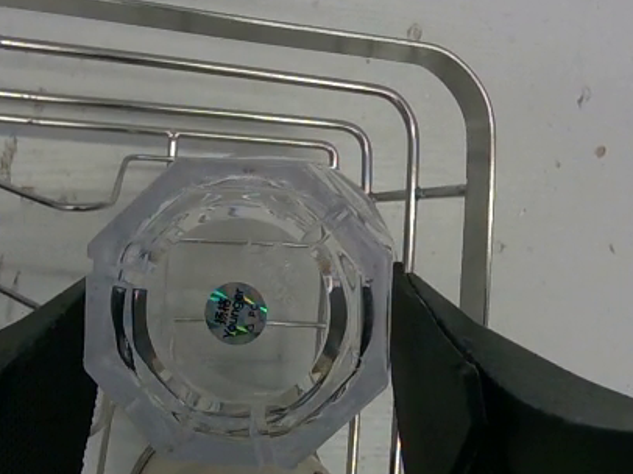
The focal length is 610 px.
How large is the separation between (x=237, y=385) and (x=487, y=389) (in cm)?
6.4

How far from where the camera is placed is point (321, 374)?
0.432ft

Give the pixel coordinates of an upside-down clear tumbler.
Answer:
(239, 311)

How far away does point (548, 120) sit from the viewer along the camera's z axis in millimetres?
292

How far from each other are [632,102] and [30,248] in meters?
0.286

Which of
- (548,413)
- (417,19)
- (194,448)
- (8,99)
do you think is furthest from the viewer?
(417,19)

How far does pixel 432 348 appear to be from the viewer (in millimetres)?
108

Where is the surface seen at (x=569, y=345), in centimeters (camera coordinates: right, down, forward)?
(11.9, 5.1, 29.5)

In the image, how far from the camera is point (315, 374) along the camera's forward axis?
13.2 centimetres

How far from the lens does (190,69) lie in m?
0.234

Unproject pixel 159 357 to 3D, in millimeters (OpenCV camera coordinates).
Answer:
(-34, 26, 129)

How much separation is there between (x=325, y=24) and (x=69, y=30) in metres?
0.108

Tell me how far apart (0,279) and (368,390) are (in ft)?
0.558

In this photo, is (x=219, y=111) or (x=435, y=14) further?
(x=435, y=14)

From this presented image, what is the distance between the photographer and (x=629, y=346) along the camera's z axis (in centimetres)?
30.3

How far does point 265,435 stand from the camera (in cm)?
12.7

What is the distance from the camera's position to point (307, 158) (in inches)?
10.38

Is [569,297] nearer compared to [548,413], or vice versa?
[548,413]
